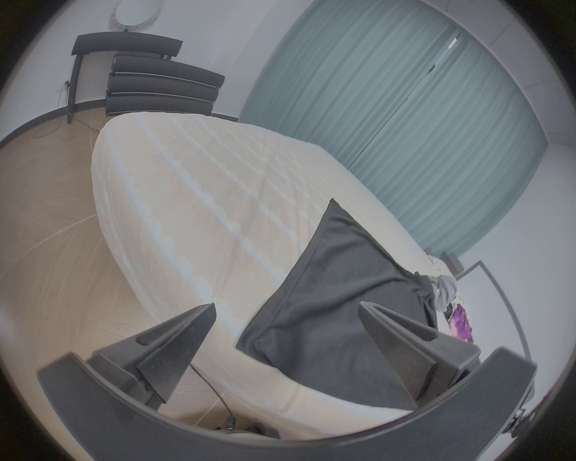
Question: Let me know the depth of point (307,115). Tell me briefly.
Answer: The depth of point (307,115) is 1485 mm.

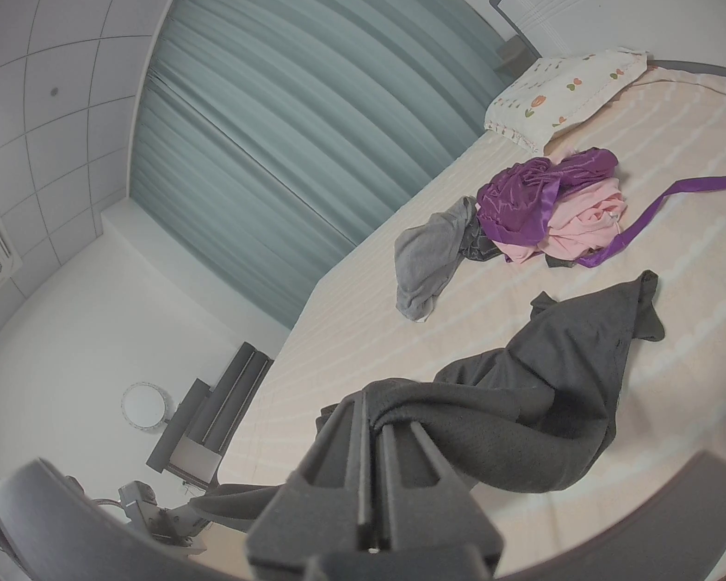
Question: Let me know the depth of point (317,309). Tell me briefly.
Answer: The depth of point (317,309) is 1321 mm.

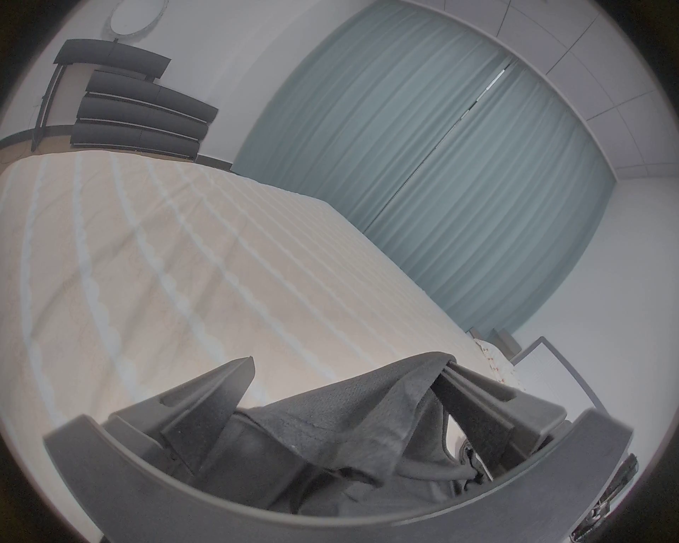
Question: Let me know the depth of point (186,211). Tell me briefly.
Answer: The depth of point (186,211) is 235 mm.

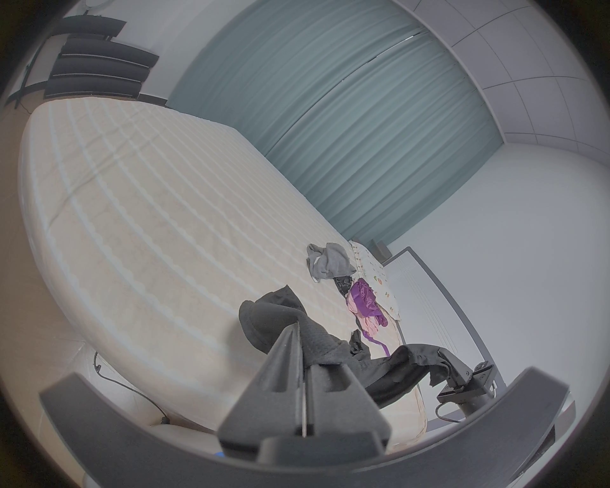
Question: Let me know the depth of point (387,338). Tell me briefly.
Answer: The depth of point (387,338) is 775 mm.

